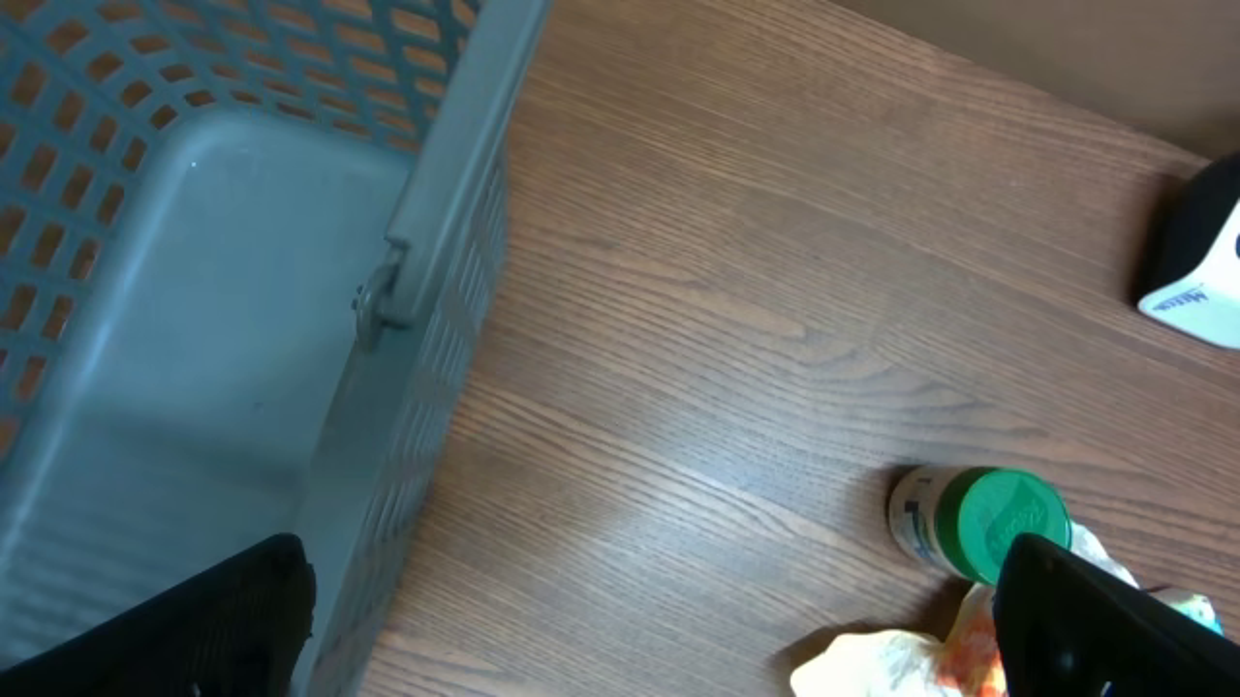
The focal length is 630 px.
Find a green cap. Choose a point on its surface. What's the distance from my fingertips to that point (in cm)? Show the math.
Where the fingertips would meet: at (616, 573), depth ≈ 9.5 cm
Green cap: at (1000, 504), depth ≈ 34.4 cm
Forward = object depth - fingertip depth = 34.4 - 9.5 = 24.9 cm
Right of the fingertips ≈ 20.9 cm
Down from the fingertips ≈ 5.1 cm
Straight-line distance = sqrt(forward^2 + right^2 + down^2) = sqrt(24.9^2 + 20.9^2 + 5.1^2) = 32.9 cm
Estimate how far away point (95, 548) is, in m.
0.363
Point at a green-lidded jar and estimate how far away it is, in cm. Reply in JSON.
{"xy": [961, 510], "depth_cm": 34.2}
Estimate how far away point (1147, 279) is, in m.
0.455
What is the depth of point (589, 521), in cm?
41.3
